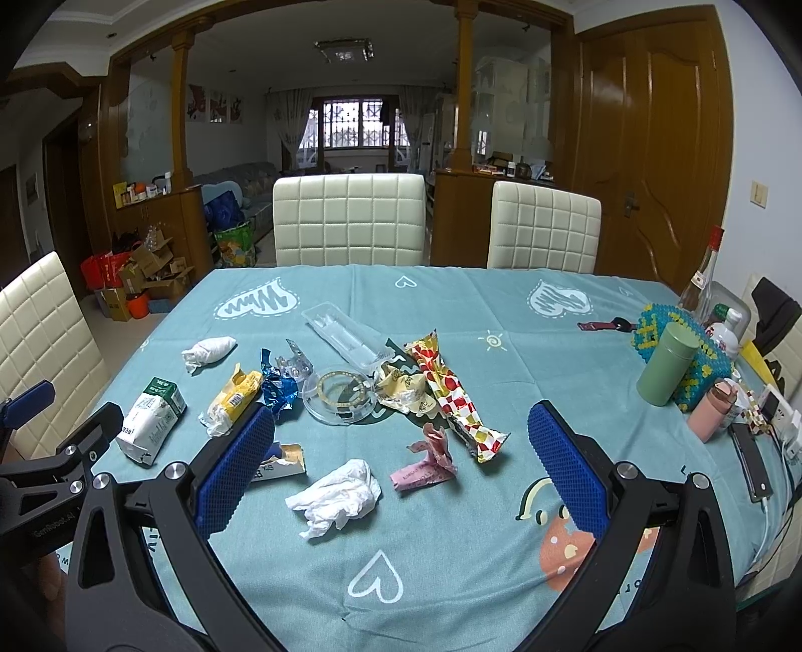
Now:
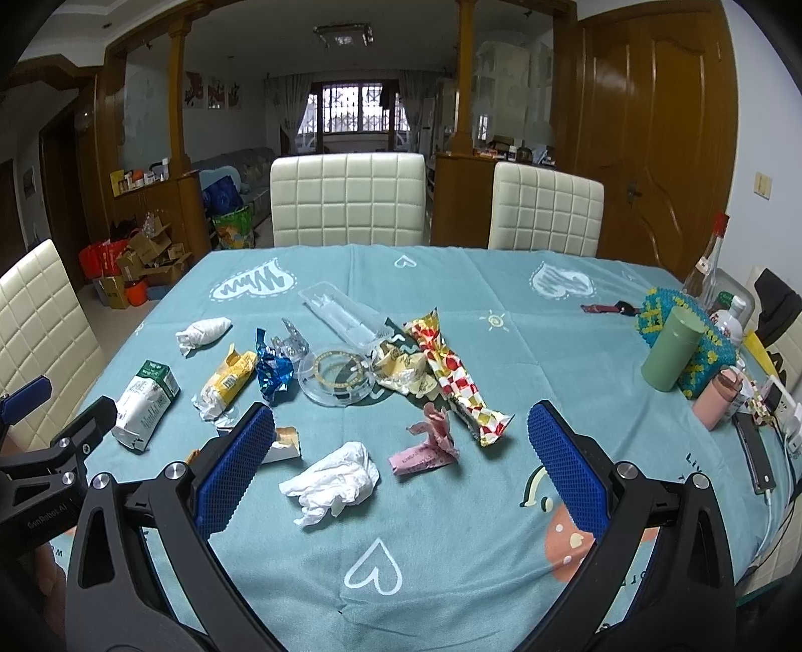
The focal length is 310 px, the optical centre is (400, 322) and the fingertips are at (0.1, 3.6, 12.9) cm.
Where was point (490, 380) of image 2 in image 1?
[488, 399]
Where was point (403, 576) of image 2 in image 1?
[404, 585]
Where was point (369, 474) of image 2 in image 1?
[371, 490]
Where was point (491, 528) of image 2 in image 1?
[488, 540]
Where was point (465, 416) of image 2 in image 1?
[463, 434]
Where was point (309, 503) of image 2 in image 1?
[314, 517]
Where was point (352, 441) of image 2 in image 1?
[355, 459]
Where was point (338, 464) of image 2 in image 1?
[342, 480]
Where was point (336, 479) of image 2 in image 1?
[340, 495]
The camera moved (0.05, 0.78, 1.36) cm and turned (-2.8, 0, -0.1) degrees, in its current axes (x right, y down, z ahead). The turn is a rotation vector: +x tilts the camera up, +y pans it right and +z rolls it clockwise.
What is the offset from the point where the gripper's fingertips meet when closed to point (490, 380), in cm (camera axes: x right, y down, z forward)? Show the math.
Same point in image 1: (488, 399)
Lens distortion: small
Corrected for the turn = (488, 399) rotated by (2.8, 0, 0.1) degrees = (487, 383)
Parallax in x = 487 - 490 = -3 px, too small to triangulate
Depth by eye ≈ 35.1 cm
Right of the camera ≈ 10.6 cm
Down from the camera ≈ 6.9 cm
Offset = (right, down, depth) - fingertips = (10.6, 6.9, 35.1) - (0.1, 3.6, 12.9) = (10.5, 3.3, 22.2) cm
Would closing now pinch that exact spot? no
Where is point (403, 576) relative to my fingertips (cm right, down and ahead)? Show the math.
Same point in image 1: (404, 585)
Lens distortion: too large to triangulate
Depth by eye ≈ 17.4 cm
Right of the camera ≈ 0.2 cm
Down from the camera ≈ 19.0 cm
Offset = (right, down, depth) - fingertips = (0.2, 19.0, 17.4) - (0.1, 3.6, 12.9) = (0.1, 15.4, 4.5) cm
Would closing now pinch that exact spot? no
